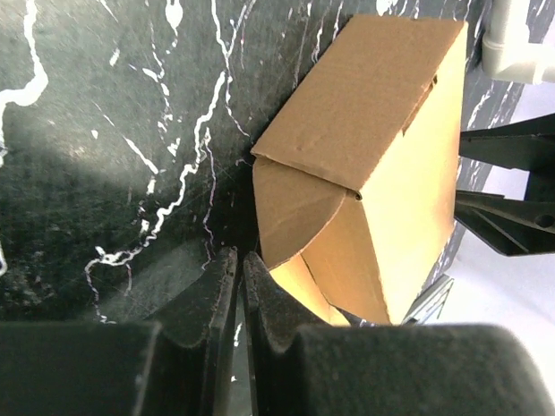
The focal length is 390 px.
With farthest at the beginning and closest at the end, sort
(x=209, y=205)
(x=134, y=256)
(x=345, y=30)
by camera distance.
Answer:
1. (x=345, y=30)
2. (x=209, y=205)
3. (x=134, y=256)

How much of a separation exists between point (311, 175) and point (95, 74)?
8.1cm

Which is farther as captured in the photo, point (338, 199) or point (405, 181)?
point (405, 181)

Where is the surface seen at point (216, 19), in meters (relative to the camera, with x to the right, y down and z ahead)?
(-0.020, -0.062, 0.126)

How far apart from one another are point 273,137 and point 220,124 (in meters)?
0.024

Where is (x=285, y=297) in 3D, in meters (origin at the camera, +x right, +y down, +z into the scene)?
(0.002, 0.022, 0.094)

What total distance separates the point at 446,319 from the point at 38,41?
84.8 cm

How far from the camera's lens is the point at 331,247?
18.2 centimetres

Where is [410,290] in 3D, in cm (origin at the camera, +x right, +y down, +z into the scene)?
(7.9, 5.0, 23.9)

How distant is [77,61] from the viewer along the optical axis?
0.096 metres

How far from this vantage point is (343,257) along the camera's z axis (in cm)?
18.5

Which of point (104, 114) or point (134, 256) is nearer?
point (104, 114)

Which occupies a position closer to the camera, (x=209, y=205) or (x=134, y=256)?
(x=134, y=256)

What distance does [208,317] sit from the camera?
0.263 ft

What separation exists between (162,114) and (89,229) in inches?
1.71

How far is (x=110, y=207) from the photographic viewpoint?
12.0 cm

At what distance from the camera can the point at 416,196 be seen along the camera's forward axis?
186 millimetres

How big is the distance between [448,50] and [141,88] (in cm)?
11.9

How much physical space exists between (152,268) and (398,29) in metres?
0.143

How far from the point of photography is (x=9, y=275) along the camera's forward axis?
0.101 m

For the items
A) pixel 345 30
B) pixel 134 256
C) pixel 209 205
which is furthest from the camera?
pixel 345 30

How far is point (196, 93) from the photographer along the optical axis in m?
0.131

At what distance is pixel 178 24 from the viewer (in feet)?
0.380
